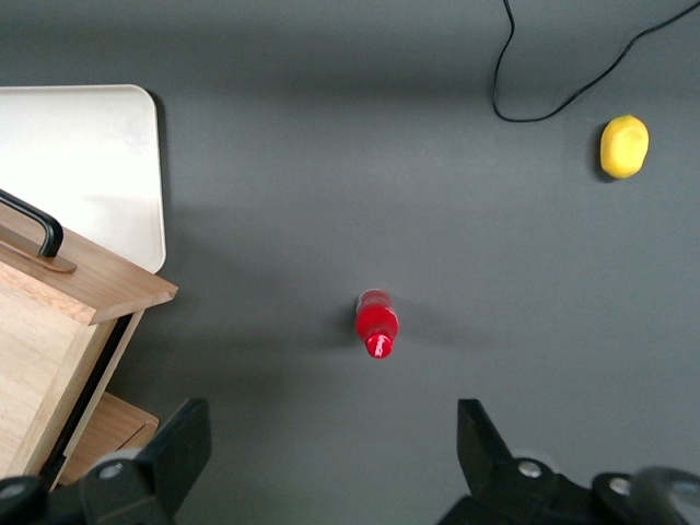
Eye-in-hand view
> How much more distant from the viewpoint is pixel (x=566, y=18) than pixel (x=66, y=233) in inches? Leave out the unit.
5.7
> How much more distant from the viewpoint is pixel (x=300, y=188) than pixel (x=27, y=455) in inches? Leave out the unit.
9.4
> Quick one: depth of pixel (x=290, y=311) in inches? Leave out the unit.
24.5
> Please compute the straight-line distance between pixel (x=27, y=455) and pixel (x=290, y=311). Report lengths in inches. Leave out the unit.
13.2
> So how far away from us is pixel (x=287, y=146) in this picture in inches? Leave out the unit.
23.3
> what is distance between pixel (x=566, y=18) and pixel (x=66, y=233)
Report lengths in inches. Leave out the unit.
26.6
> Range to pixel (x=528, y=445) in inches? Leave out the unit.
25.5
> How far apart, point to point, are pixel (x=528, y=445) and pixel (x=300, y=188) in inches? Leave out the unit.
20.6
